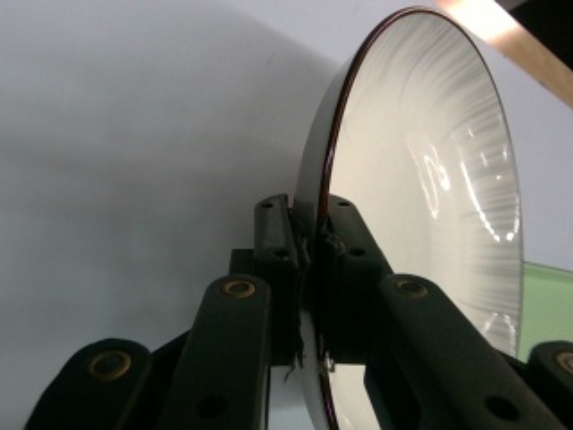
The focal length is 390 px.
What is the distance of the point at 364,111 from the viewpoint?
0.176m

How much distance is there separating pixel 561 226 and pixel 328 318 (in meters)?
0.433

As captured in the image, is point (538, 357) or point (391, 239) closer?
point (538, 357)

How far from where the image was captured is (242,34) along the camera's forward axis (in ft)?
0.656

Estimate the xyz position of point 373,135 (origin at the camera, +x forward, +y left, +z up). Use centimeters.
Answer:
(18.5, -4.0, 3.7)

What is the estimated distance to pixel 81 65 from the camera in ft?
0.487

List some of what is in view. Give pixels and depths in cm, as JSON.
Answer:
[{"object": "plate", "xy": [425, 199], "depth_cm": 20.9}]

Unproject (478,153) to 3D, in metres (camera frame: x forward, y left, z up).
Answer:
(0.211, -0.101, 0.033)

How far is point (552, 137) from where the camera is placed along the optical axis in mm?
441

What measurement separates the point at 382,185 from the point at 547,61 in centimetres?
47.9

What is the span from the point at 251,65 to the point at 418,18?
8.3 cm

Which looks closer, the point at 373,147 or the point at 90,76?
the point at 90,76

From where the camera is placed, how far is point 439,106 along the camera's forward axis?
19.6cm

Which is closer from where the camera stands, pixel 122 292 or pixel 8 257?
pixel 8 257

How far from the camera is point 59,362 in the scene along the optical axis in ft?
0.424

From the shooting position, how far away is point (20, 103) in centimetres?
13.4

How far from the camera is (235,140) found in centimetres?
18.7

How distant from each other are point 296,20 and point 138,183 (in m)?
0.139
